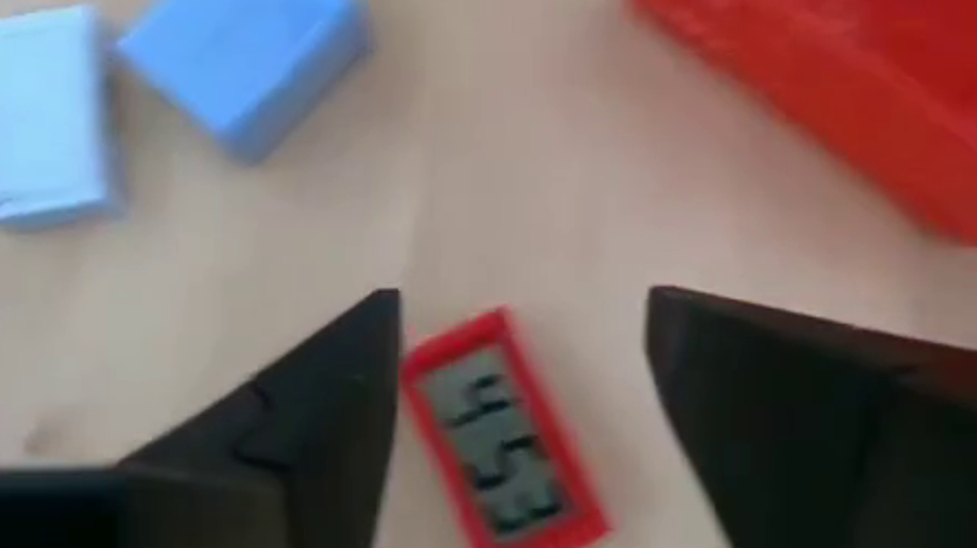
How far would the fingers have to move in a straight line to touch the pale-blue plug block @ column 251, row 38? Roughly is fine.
The gap is 13 cm.
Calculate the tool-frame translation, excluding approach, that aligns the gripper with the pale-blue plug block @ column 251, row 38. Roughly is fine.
You'd move 7 cm to the left and 3 cm up.
